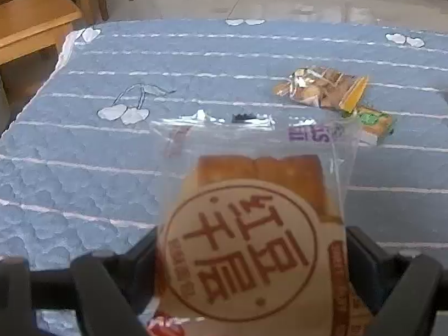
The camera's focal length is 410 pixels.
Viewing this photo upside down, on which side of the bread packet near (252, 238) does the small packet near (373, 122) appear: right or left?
left

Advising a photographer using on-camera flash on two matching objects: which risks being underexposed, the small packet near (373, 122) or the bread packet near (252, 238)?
the small packet

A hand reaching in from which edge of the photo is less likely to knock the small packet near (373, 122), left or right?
left

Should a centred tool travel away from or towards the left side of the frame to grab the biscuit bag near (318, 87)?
away from

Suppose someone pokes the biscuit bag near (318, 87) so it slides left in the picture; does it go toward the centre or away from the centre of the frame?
toward the centre

